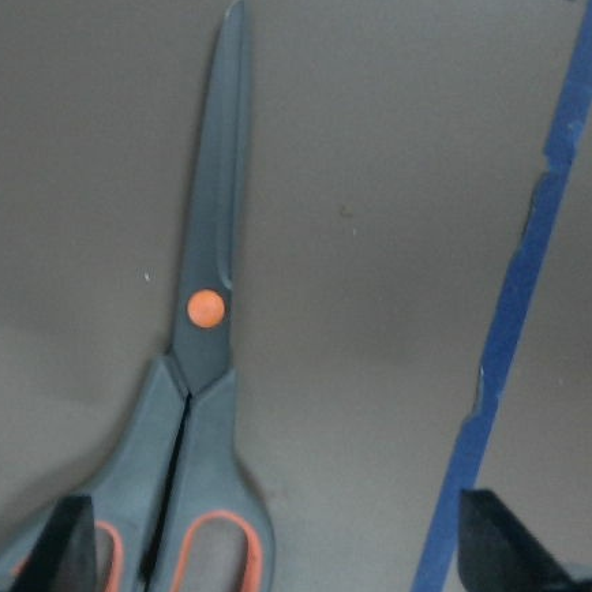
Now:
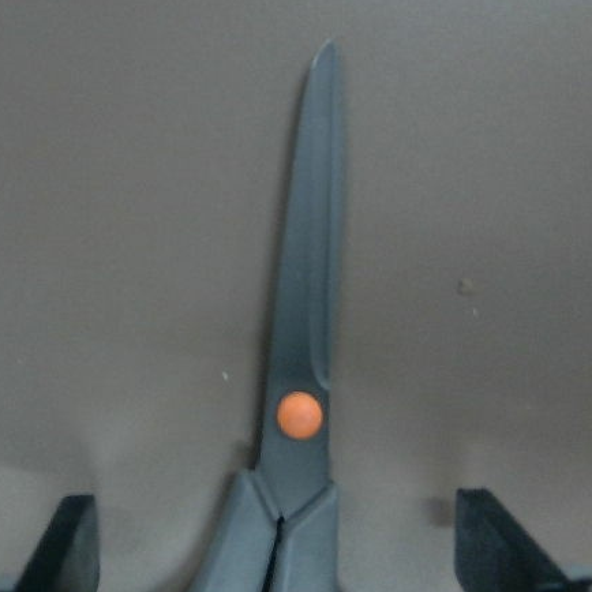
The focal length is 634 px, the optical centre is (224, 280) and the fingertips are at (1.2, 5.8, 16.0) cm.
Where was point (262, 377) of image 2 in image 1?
[177, 277]
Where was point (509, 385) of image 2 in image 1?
[381, 291]
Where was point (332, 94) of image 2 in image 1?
[241, 42]
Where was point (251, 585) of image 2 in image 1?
[164, 448]
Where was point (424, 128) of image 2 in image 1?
[317, 76]
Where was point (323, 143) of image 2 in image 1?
[233, 83]
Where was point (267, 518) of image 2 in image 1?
[177, 393]
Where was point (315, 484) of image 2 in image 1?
[218, 366]
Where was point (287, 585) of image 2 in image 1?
[191, 449]
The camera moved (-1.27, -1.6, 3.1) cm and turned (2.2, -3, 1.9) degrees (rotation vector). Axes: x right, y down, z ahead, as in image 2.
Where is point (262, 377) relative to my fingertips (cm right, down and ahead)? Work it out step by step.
Match in image 1: (177, 277)
Lens distortion: small
Corrected for the turn = (177, 277) rotated by (-2.2, 3, -1.9) degrees = (211, 302)
Parallax in y = 302 - 377 = -75 px
Pixels from centre = 302 - 280 = 22 px
Depth = (focal length * move down - pixels from centre * move ahead) / parallax = (634 * (-1.6) - 22 * 3.1) / (-75) = (-1014.4 - 68.2) / (-75) = -1082.6 / (-75) = 14.4 cm
Right of the camera = (x - centre x) * depth / focal length = (262 - 224) * 14.4 / 634 = 0.9 cm
Down from the camera = (y - centre y) * depth / focal length = (377 - 280) * 14.4 / 634 = 2.2 cm
From the fingertips = (right, down, depth) - fingertips = (0.9, 2.2, 14.4) - (1.2, 5.8, 16.0) = (-0.3, -3.6, -1.6) cm
Between the fingers? no
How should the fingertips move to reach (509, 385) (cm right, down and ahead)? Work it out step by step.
Match in image 1: (381, 291)
Lens distortion: small
Corrected for the turn = (381, 291) rotated by (-2.2, 3, -1.9) degrees = (418, 310)
Parallax in x = 418 - 509 = -91 px
Pixels from centre = 418 - 224 = 194 px
Depth = (focal length * move right - pixels from centre * move ahead) / parallax = (634 * (-1.27) - 194 * 3.1) / (-91) = (-805.18 - 601.4) / (-91) = -1406.58 / (-91) = 15.5 cm
Right of the camera = (x - centre x) * depth / focal length = (509 - 224) * 15.5 / 634 = 7.0 cm
Down from the camera = (y - centre y) * depth / focal length = (385 - 280) * 15.5 / 634 = 2.6 cm
From the fingertips = (right, down, depth) - fingertips = (7.0, 2.6, 15.5) - (1.2, 5.8, 16.0) = (5.8, -3.2, -0.5) cm
Between the fingers? no
